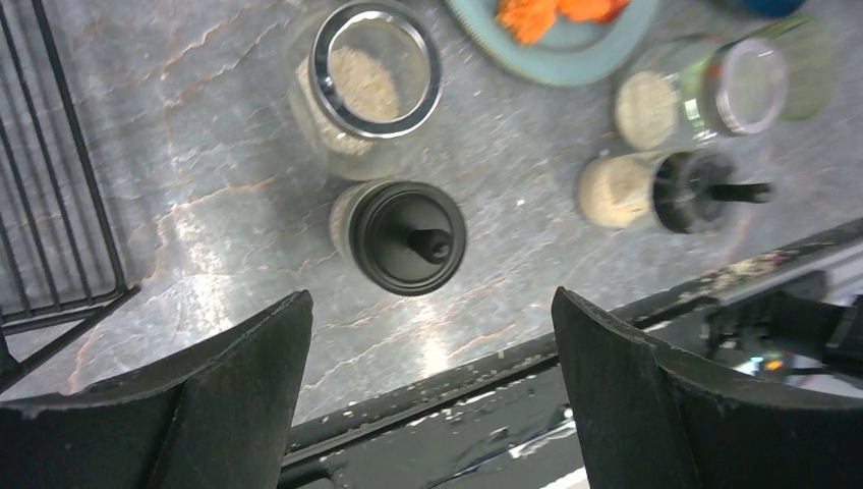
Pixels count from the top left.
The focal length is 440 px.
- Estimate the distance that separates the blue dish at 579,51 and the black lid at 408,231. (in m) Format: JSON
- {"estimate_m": 0.248}
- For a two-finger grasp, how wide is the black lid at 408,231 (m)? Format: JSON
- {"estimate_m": 0.061}
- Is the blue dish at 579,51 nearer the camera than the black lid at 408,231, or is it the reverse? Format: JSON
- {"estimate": "black lid"}
